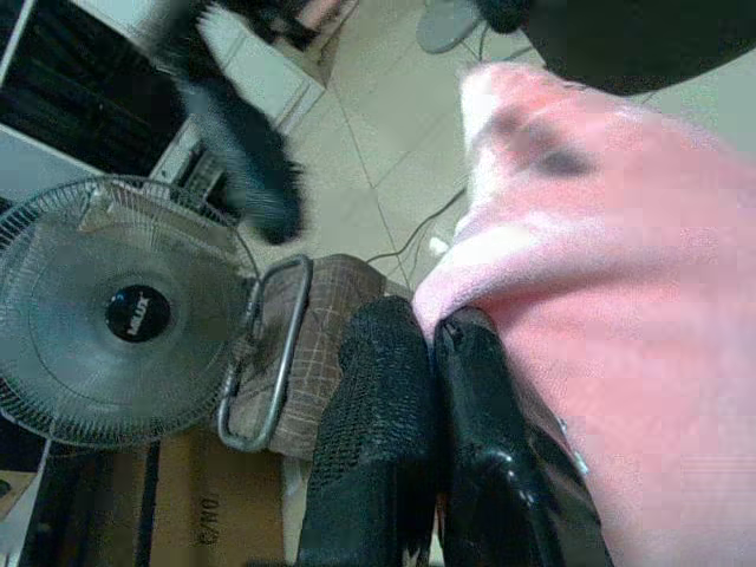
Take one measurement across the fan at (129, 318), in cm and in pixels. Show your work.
Actual span ≈ 46.0 cm
Endpoints: (129, 177), (129, 443)
Span in the image = 443 - 177 = 266 px
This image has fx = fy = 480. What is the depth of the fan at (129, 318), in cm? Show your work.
Distance from the camera = focal length × actual span / span in the image = 480 × 46.0 / 266 = 83.0 cm
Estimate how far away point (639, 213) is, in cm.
10.9
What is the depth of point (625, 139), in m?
0.158
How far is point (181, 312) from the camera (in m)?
0.813
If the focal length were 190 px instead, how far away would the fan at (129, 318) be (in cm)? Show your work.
Distance from the camera = focal length × actual span / span in the image = 190 × 46.0 / 266 = 32.9 cm
